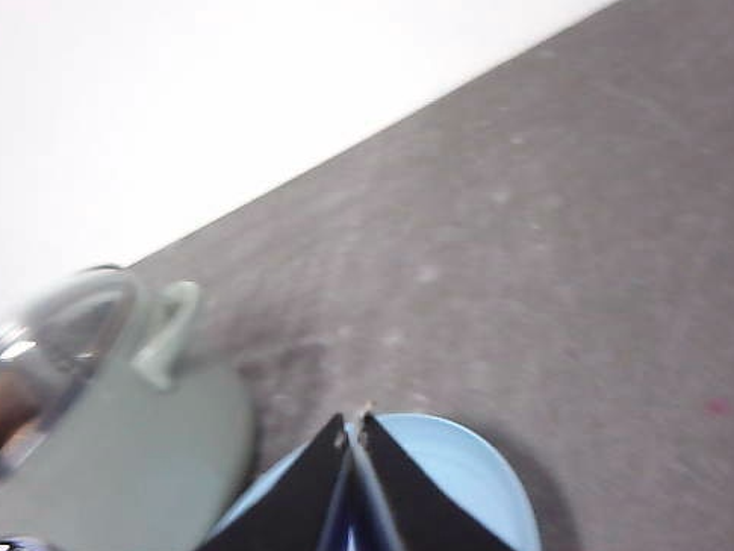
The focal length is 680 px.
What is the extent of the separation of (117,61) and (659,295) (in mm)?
651

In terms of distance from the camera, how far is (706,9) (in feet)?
1.869

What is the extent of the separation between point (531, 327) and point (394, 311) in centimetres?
12.5

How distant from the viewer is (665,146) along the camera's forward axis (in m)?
0.457

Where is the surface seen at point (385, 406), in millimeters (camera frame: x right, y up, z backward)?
(11, -81, -416)

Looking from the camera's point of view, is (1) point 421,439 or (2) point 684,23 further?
(2) point 684,23

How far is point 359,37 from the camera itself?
73.4 cm

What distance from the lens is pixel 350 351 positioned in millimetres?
485

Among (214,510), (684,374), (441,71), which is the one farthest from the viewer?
(441,71)

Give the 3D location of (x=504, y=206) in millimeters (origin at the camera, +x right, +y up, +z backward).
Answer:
(103, 52, -517)

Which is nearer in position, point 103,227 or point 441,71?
point 441,71

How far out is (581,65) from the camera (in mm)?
624

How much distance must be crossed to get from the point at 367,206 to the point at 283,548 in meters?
0.589

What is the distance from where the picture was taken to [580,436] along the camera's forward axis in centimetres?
31.9

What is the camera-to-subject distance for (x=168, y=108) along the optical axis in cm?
80.8

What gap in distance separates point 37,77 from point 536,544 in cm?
76.9

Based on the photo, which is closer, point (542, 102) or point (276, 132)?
point (542, 102)

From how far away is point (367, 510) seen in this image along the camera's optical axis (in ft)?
0.328

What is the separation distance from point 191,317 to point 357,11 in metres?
0.462

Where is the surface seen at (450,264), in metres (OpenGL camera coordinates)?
(0.061, 0.008, -0.499)

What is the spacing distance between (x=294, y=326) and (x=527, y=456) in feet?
0.908

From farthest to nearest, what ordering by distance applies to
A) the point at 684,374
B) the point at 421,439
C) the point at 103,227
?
1. the point at 103,227
2. the point at 421,439
3. the point at 684,374

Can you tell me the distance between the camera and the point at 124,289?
0.413m
